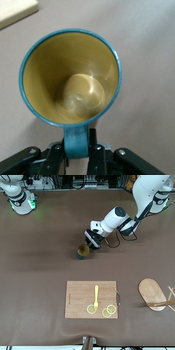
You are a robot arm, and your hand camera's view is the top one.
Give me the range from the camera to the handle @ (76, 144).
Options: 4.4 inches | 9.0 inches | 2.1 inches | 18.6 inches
4.4 inches
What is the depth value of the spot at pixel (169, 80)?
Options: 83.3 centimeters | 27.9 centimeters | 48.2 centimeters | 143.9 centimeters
27.9 centimeters
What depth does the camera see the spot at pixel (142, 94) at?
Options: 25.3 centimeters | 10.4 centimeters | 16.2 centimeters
25.3 centimeters
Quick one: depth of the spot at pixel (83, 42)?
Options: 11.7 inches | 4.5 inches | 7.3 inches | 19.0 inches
4.5 inches
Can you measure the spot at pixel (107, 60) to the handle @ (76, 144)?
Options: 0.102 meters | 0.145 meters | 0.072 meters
0.072 meters
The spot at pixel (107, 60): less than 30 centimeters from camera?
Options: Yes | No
Yes
